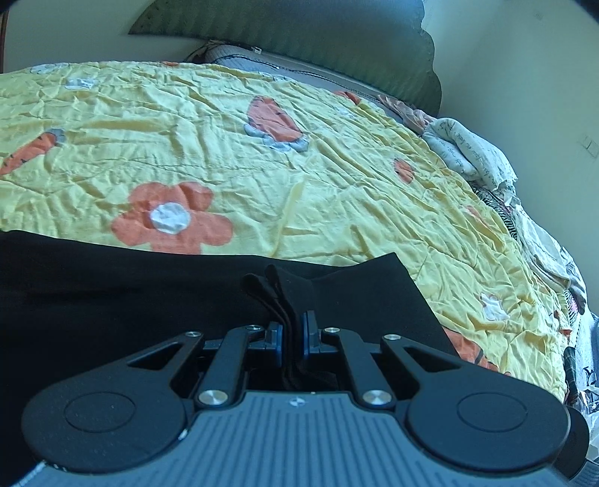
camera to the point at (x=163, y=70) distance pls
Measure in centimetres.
42.8

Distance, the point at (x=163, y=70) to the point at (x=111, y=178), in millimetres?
381

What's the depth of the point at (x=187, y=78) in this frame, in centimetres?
43.3

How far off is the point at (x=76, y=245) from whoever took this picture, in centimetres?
14.3

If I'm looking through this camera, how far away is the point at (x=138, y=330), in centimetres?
13.3

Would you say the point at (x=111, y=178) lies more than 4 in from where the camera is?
Yes

